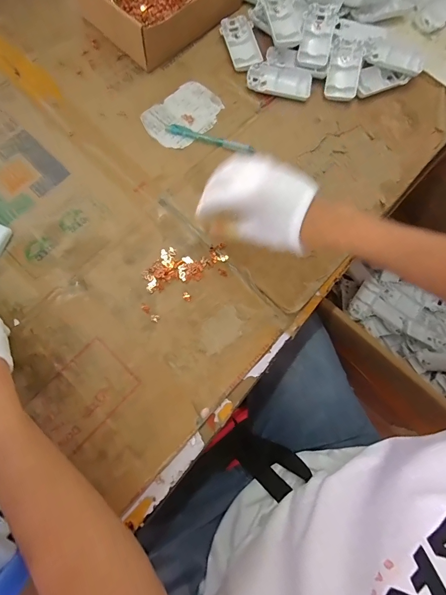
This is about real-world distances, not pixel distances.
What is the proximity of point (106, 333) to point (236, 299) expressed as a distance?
0.163 m

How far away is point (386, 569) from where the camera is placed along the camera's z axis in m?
0.238

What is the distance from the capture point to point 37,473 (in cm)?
27.5

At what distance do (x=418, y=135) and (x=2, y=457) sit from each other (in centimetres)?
65.1

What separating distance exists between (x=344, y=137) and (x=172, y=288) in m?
0.341

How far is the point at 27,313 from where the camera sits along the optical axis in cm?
38.6

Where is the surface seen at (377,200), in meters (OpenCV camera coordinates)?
(0.214, -0.139, 0.475)

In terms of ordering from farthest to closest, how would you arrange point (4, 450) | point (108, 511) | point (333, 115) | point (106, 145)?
1. point (333, 115)
2. point (106, 145)
3. point (108, 511)
4. point (4, 450)

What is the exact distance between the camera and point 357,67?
18.89 inches

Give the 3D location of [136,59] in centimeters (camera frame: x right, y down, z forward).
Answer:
(-12.9, -35.5, 46.1)

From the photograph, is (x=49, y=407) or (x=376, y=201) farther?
(x=376, y=201)

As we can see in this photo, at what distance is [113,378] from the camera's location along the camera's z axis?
390 mm

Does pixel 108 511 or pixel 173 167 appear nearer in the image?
pixel 108 511

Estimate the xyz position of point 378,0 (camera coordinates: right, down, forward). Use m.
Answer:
(0.252, -0.484, 0.524)

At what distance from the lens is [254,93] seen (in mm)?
477

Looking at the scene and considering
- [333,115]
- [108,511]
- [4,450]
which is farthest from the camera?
[333,115]

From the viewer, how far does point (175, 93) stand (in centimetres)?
46.9

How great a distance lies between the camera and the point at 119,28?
16.96 inches

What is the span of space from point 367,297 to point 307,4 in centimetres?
56.7

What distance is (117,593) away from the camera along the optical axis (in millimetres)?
268

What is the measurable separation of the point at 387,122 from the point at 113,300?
486 mm

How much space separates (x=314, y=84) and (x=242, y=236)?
31.5 cm

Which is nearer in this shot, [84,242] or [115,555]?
[115,555]
